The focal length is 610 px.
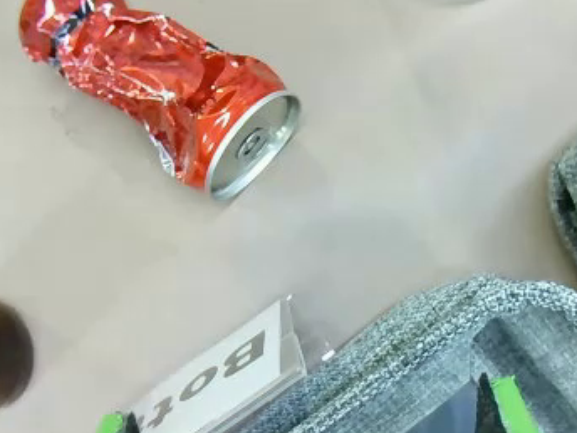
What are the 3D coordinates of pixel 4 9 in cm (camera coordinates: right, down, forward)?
(-15.5, -11.6, 29.7)

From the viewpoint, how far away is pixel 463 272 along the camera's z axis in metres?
0.242

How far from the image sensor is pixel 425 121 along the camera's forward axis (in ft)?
0.832

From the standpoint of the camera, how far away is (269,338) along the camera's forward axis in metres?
0.214

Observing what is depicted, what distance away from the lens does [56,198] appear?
0.275 m

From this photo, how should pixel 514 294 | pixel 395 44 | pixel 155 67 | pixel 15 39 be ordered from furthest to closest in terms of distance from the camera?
pixel 15 39 > pixel 395 44 > pixel 155 67 > pixel 514 294

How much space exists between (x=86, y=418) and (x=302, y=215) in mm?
135

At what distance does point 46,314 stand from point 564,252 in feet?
0.766

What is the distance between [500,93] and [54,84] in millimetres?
211

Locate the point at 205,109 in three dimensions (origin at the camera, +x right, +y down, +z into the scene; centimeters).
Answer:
(-3.0, -3.9, 22.0)

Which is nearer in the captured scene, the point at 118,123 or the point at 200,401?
the point at 200,401

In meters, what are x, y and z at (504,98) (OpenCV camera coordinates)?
(0.093, -0.052, 0.250)

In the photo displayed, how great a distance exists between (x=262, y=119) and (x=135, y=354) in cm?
11.8

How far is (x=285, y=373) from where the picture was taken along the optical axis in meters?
0.179

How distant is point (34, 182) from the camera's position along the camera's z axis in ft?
0.911

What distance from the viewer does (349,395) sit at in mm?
168

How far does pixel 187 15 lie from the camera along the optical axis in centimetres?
27.8

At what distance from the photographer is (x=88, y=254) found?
0.880 ft

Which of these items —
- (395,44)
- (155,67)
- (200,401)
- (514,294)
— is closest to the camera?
(514,294)

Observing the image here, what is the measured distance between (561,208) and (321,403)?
128 mm

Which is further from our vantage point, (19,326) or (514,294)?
(19,326)

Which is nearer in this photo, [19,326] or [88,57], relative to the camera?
[88,57]

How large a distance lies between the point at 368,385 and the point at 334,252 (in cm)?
8.9
